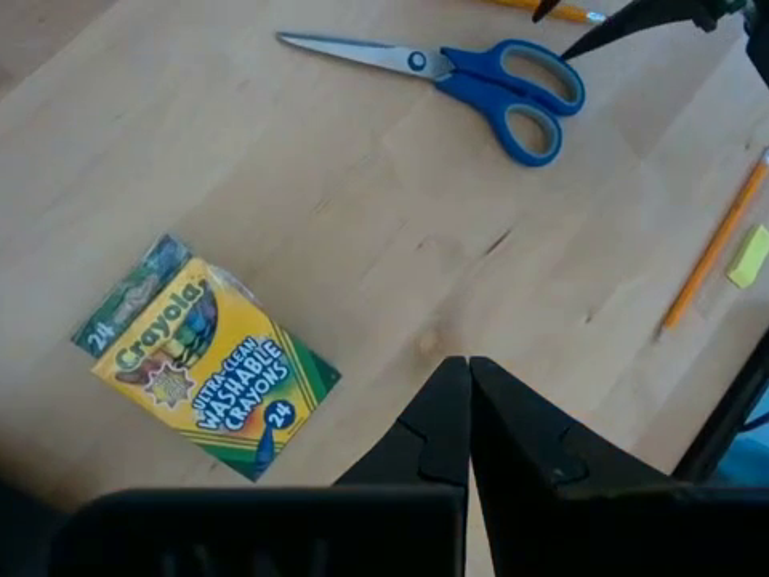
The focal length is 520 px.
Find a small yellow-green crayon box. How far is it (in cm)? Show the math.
Position in the image: (205, 356)
Edges: (117, 289), (296, 432)
Size in the image = sqrt((296 - 117)^2 + (432 - 289)^2) = 229 px
Physical size: about 11.7 cm
Distance = focal length * physical size / size in the image = 520 * 11.7 / 229 = 26.6 cm
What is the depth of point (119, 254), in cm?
26.3
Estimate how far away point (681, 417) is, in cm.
39.7
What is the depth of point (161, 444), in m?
0.27
